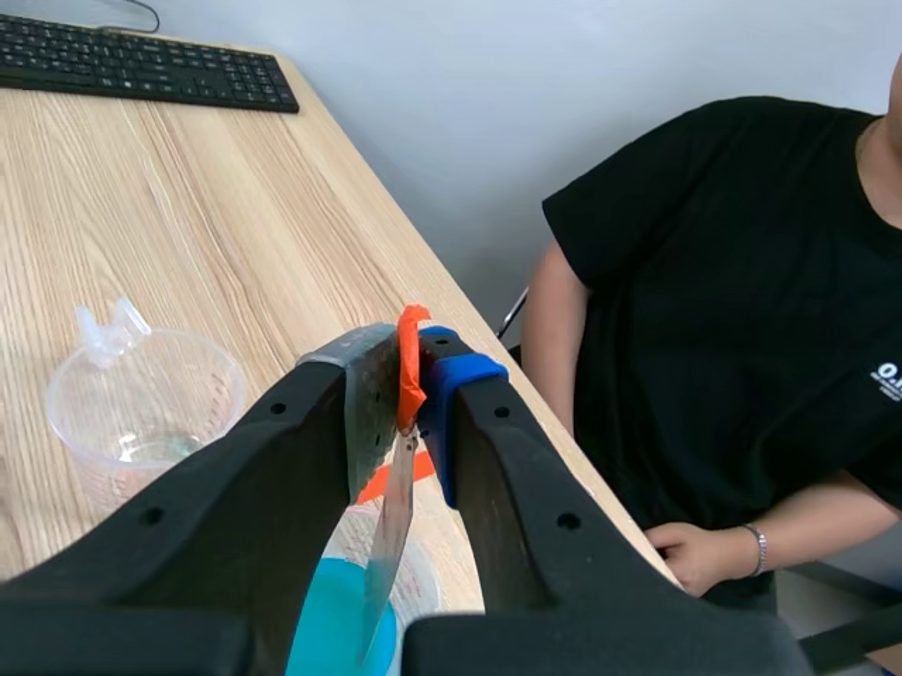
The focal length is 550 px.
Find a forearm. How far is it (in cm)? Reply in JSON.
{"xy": [558, 296], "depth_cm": 71.5}
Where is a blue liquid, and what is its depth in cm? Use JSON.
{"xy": [330, 626], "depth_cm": 31.5}
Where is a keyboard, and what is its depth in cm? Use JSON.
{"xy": [48, 57], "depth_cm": 56.5}
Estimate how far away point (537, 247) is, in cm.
96.7
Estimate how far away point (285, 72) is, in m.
0.77
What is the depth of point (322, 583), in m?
0.32
